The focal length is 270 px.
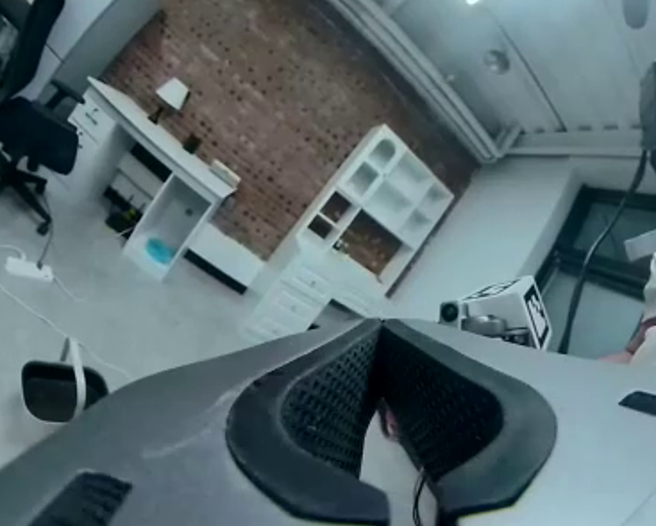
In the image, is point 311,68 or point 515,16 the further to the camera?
point 311,68

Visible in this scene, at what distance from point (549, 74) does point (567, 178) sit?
86.6 cm

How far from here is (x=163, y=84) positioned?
171.9 cm

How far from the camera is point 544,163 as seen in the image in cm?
185.7

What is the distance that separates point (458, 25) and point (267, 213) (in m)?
2.258

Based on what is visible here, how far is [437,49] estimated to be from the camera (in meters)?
1.805

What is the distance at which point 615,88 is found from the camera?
93.9cm

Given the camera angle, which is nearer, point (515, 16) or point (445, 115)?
point (515, 16)

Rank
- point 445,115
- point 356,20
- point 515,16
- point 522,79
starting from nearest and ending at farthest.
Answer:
1. point 515,16
2. point 522,79
3. point 356,20
4. point 445,115

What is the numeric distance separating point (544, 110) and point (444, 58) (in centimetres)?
105.5

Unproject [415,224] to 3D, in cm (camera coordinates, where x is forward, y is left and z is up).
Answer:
(242.6, -81.7, 34.1)

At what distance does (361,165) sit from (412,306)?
4.537 ft

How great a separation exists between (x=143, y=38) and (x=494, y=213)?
3.426 metres

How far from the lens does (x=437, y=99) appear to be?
6.493ft

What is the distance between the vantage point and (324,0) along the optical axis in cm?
169.1

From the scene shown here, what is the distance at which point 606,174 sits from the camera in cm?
137.6

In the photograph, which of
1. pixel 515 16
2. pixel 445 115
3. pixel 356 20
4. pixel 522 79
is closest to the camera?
pixel 515 16

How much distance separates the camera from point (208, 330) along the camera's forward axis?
1713mm

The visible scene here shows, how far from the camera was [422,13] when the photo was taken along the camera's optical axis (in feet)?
4.978

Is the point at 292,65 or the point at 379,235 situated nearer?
the point at 292,65

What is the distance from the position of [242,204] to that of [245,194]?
0.309ft

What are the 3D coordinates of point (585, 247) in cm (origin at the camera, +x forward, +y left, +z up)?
(161.0, -202.8, -0.5)

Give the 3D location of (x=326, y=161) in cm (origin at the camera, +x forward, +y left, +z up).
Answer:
(224.3, 3.1, 87.1)
